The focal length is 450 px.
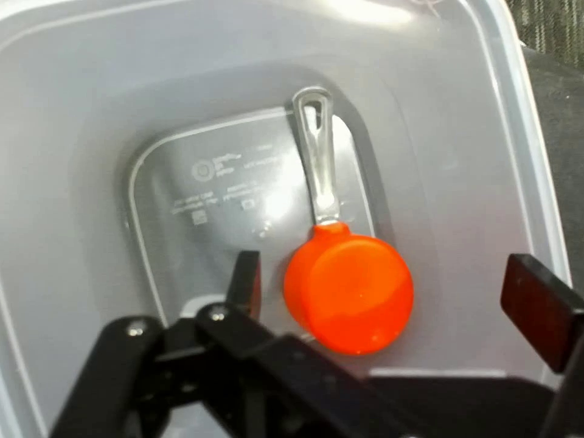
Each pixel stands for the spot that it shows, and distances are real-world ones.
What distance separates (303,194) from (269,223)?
0.02m

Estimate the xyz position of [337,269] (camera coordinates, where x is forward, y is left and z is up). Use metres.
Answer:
(0.195, -0.020, -0.022)

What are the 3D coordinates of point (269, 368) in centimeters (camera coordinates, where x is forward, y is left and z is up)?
(8.6, 0.4, -2.9)

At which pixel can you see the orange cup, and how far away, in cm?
(359, 292), 19.5 cm

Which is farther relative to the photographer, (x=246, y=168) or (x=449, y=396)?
(x=246, y=168)

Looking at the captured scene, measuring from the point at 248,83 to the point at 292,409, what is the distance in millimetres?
168

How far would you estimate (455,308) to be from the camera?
0.725 feet

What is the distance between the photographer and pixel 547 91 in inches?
9.57

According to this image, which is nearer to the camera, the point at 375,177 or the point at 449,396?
the point at 449,396

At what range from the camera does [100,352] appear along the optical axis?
0.10m

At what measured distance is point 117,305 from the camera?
20.8 centimetres

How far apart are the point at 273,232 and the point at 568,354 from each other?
133 mm

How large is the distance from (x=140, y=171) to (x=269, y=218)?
0.210 feet

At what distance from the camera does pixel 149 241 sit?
0.21 m

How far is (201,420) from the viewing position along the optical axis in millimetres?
212

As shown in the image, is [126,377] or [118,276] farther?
[118,276]

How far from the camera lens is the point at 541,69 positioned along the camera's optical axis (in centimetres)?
24.2

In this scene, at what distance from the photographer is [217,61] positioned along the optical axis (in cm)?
21.1
